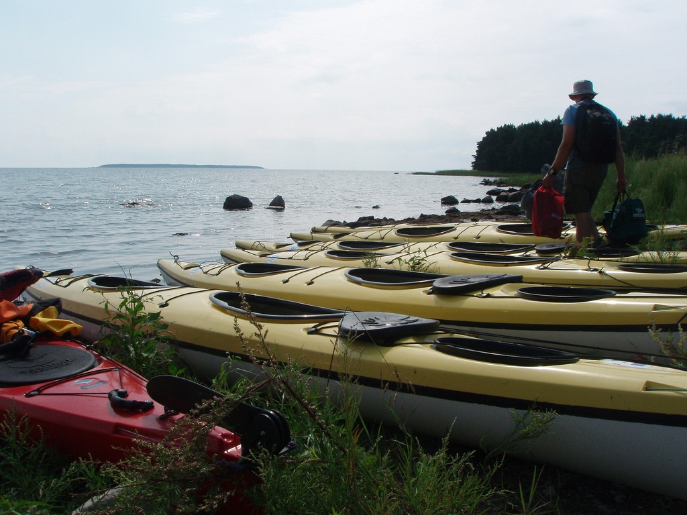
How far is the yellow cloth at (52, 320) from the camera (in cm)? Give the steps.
Edges: (30, 317), (81, 331)
Actual size ~ 34.2 cm
Apparent size = sqrt((81 - 30)**2 + (331 - 317)**2) = 53 px
Focal length ~ 520 px
Distance = focal length * actual size / apparent size = 520 * 34.2 / 53 = 335.5 cm
